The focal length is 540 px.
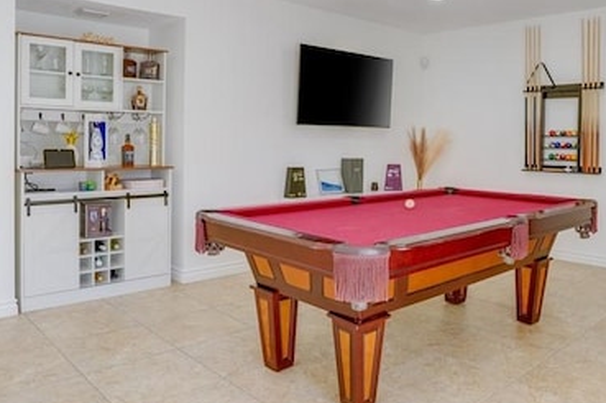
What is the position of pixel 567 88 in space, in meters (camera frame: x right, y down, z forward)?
(2.67, -1.14, 5.08)

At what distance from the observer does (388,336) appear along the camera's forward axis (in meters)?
3.43

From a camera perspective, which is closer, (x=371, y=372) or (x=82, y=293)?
(x=371, y=372)

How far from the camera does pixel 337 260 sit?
2082mm

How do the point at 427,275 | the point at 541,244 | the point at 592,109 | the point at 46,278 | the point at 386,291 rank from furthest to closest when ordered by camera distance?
the point at 592,109 → the point at 46,278 → the point at 541,244 → the point at 427,275 → the point at 386,291

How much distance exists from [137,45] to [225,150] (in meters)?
1.28

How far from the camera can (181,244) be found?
4.80 metres

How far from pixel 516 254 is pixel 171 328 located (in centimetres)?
224

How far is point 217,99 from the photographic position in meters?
4.79

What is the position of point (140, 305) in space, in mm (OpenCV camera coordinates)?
(-1174, 742, 4218)

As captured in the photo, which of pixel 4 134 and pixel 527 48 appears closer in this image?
pixel 4 134

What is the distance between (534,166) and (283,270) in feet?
12.3

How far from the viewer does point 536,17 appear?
525 centimetres

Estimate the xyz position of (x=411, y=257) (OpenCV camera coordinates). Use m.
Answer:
(0.45, 0.22, 2.19)

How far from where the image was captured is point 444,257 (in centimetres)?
234

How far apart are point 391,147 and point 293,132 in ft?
4.91

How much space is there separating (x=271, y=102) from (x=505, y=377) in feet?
10.8

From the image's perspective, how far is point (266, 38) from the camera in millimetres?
5021

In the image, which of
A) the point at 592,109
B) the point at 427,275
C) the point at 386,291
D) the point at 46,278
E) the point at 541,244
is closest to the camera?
the point at 386,291

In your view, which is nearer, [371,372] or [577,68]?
[371,372]

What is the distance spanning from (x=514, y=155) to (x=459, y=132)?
77 centimetres

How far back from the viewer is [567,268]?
5019 millimetres

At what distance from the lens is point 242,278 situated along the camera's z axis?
491 cm
